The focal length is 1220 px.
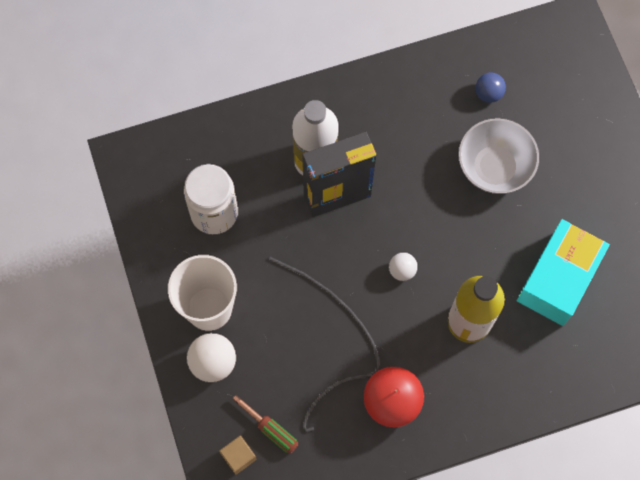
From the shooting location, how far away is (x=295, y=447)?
1673 mm

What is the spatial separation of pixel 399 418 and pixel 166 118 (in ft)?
1.89

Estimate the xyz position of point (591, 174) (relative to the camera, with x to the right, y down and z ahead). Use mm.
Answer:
(403, -97, 1812)

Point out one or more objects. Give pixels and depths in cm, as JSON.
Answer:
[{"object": "ball", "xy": [211, 357], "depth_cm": 165.9}, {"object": "cup", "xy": [203, 291], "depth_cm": 175.1}]

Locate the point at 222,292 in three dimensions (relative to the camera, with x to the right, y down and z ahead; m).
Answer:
(-0.139, 0.075, 1.749)

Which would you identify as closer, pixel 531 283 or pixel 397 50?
pixel 531 283

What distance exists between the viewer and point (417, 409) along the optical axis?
5.410ft

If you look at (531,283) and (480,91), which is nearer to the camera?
(531,283)

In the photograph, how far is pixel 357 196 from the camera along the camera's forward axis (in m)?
1.77

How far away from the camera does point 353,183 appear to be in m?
1.71

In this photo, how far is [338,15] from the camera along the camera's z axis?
261.9 centimetres

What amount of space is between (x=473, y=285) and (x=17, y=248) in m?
1.18

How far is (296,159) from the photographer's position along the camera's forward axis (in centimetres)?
177.5

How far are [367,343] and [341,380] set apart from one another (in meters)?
0.07

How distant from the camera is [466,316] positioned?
5.306 ft

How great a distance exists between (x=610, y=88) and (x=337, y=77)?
41.5cm

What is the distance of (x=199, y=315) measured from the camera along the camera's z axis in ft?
5.71

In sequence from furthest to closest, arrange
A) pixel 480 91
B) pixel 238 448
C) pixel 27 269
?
pixel 27 269 > pixel 480 91 > pixel 238 448
